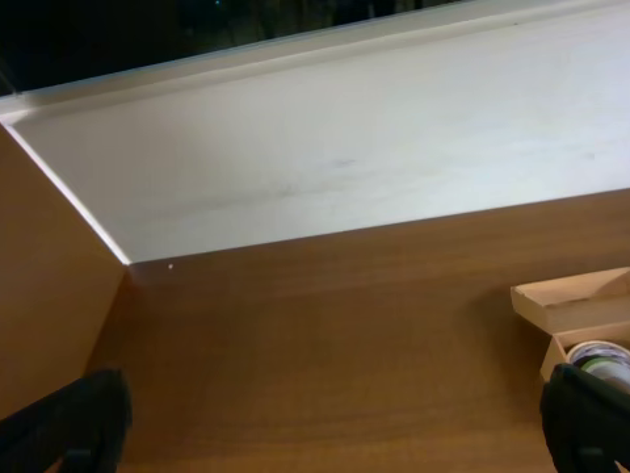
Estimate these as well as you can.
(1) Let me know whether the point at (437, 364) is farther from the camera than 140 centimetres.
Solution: No.
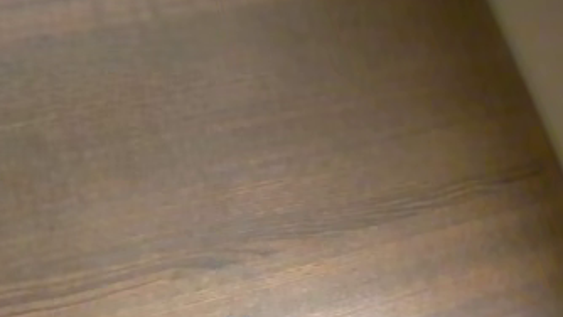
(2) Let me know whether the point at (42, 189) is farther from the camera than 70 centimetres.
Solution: No.
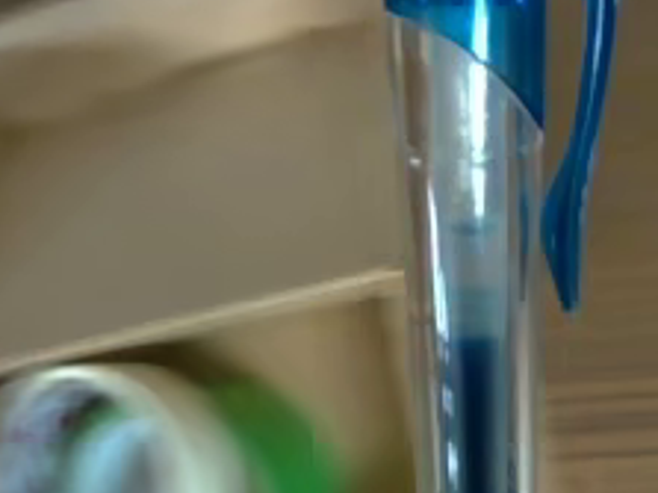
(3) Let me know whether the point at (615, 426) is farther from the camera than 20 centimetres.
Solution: Yes.
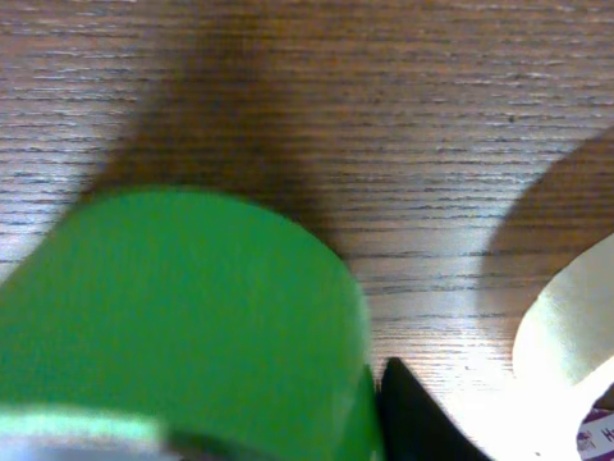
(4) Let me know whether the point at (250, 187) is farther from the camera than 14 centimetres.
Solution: No.
